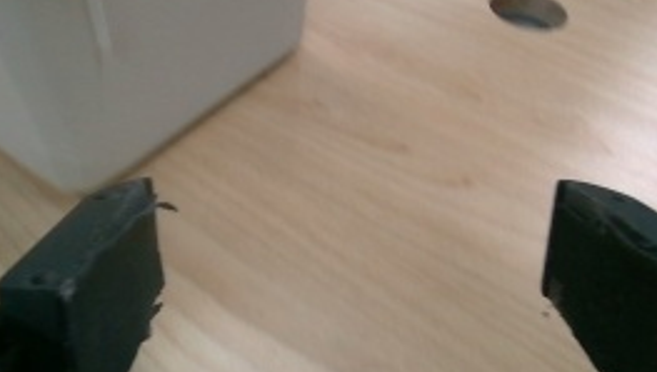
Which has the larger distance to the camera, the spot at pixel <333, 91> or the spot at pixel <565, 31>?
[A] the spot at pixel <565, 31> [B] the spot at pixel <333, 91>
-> [A] the spot at pixel <565, 31>
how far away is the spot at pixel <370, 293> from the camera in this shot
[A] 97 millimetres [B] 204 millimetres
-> [B] 204 millimetres
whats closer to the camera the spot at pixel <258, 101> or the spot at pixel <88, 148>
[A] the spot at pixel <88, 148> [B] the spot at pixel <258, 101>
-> [A] the spot at pixel <88, 148>
